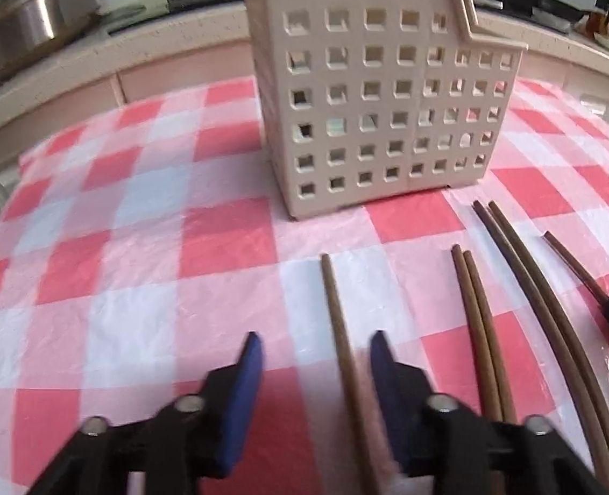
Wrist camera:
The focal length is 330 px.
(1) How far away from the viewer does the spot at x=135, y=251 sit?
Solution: about 18.9 centimetres
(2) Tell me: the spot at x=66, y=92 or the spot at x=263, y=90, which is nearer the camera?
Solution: the spot at x=263, y=90
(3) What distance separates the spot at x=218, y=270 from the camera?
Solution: about 17.6 centimetres
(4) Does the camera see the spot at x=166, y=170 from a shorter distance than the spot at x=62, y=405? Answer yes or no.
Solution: no
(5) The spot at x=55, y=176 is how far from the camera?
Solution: about 27.2 centimetres
